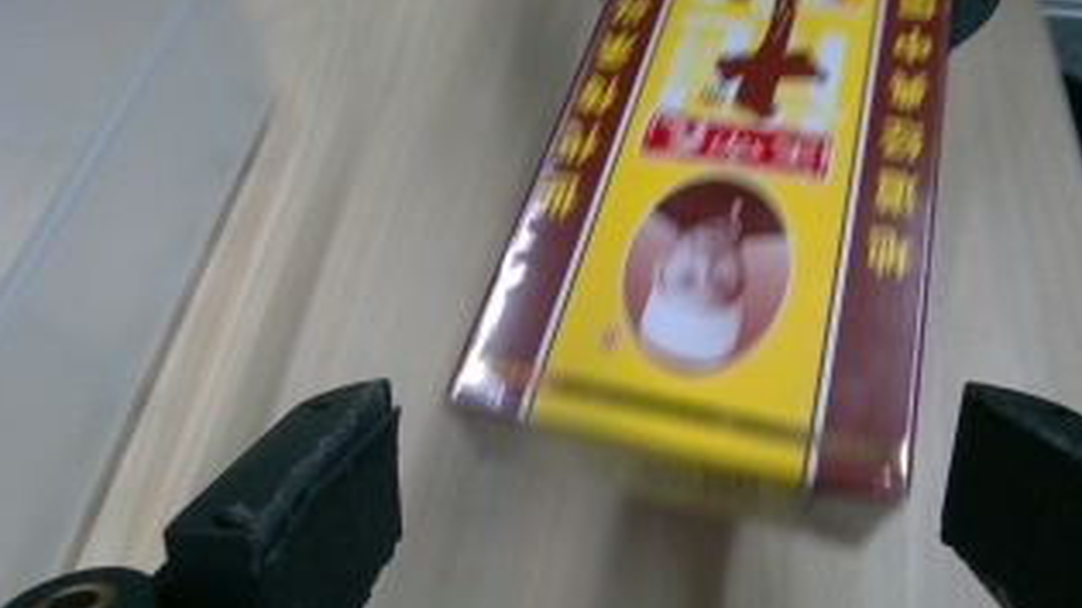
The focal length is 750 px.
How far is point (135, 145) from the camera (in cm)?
14.6
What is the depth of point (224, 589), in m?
0.06
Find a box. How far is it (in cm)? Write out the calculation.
Position in the image: (695, 334)
Edges: (526, 204), (930, 239)
Apparent size = sqrt((930 - 526)^2 + (239 - 204)^2) = 406 px
Real size: about 5.9 cm
Depth = focal length * real size / apparent size = 750 * 5.9 / 406 = 10.9 cm
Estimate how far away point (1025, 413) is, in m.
0.08
